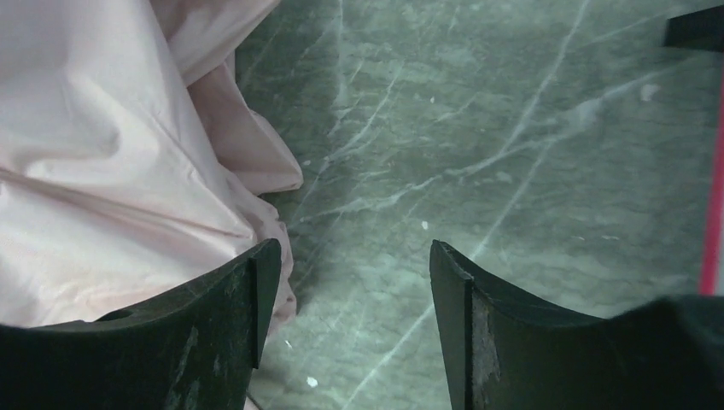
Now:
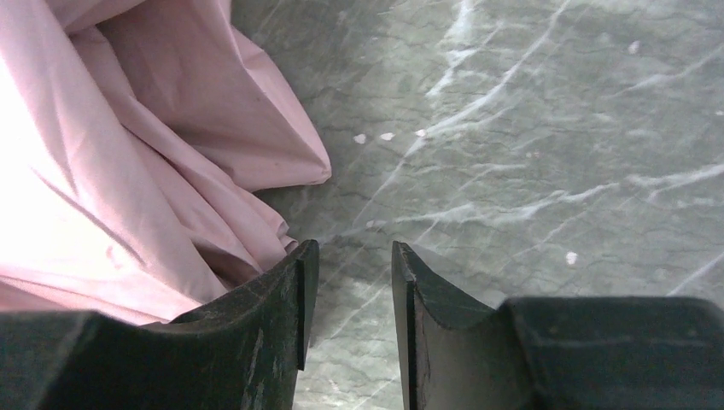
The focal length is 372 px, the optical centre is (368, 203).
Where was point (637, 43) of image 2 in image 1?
[433, 98]
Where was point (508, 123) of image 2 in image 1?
[374, 147]
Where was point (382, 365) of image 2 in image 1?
[320, 321]
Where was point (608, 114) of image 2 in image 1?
[426, 136]
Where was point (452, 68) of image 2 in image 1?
[340, 119]
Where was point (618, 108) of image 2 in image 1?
[431, 133]
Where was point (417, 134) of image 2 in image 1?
[325, 159]
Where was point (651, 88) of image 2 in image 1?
[446, 120]
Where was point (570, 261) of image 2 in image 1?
[425, 227]
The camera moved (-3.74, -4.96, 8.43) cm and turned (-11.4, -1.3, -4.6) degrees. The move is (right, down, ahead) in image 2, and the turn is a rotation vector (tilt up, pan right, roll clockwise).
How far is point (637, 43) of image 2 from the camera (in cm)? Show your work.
Match in image 1: (433, 98)
Lens distortion: small
With the camera's turn undone = (433, 98) rotated by (11.4, 1.3, 4.6) degrees = (459, 18)
Parallax in x = 459 - 637 = -178 px
Pixels from centre = 459 - 368 = 91 px
Depth = (focal length * move right - pixels from centre * move ahead) / parallax = (372 * (-3.74) - 91 * 8.43) / (-178) = (-1391.28 - 767.13) / (-178) = -2158.41 / (-178) = 12.1 cm
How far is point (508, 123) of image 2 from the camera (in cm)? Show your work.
Match in image 1: (374, 147)
Lens distortion: small
With the camera's turn undone = (374, 147) rotated by (11.4, 1.3, 4.6) degrees = (391, 69)
Parallax in x = 391 - 508 = -117 px
Pixels from centre = 391 - 368 = 23 px
Depth = (focal length * move right - pixels from centre * move ahead) / parallax = (372 * (-3.74) - 23 * 8.43) / (-117) = (-1391.28 - 193.89) / (-117) = -1585.17 / (-117) = 13.5 cm
